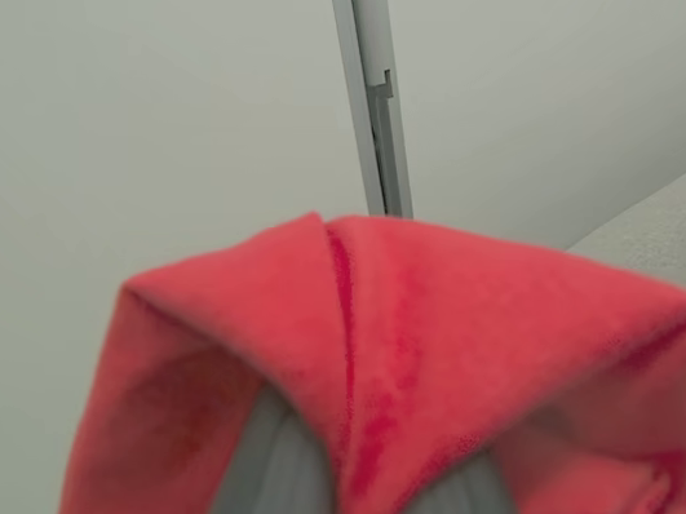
distance camera the spot at pixel <432, 58>
Answer in centimeters. Roughly is fine. Format: JSON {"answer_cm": 78}
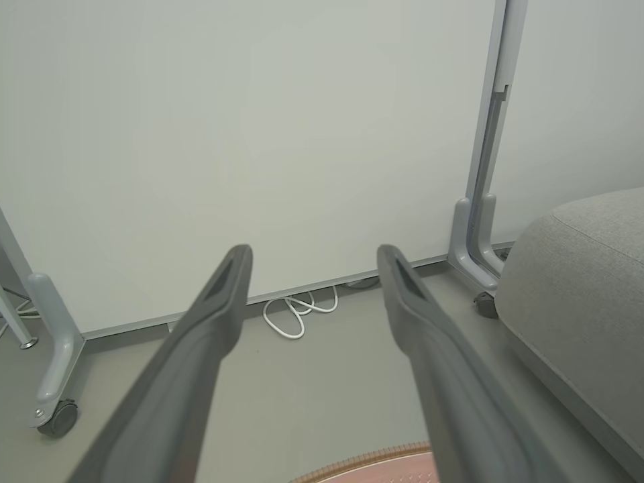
distance camera the spot at pixel <620, 215>
Answer in centimeters. Roughly is fine. Format: JSON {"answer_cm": 47}
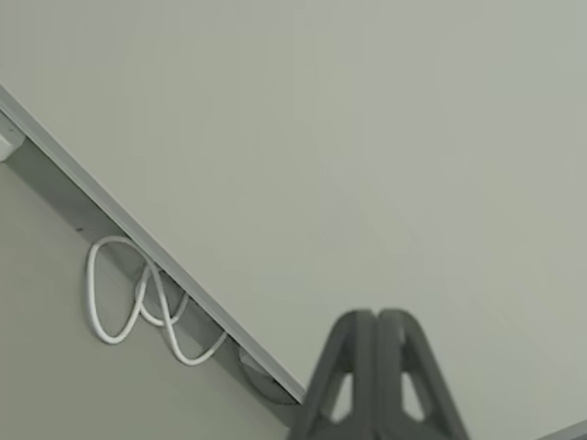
distance camera the spot at pixel <267, 306>
Answer in centimeters. Roughly is fine. Format: JSON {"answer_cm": 84}
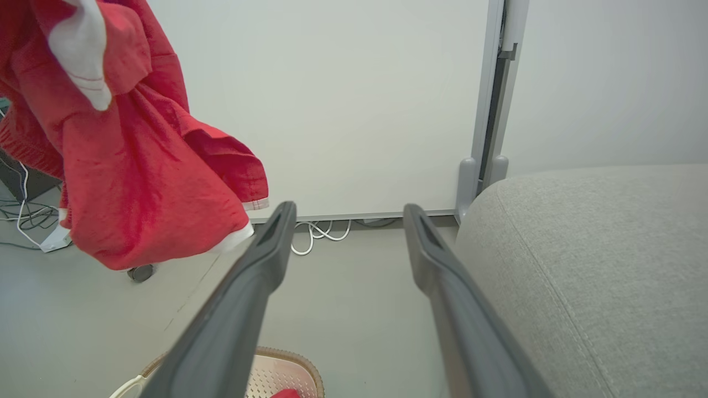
distance camera the spot at pixel <440, 202>
Answer in centimeters. Roughly is fine. Format: JSON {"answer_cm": 78}
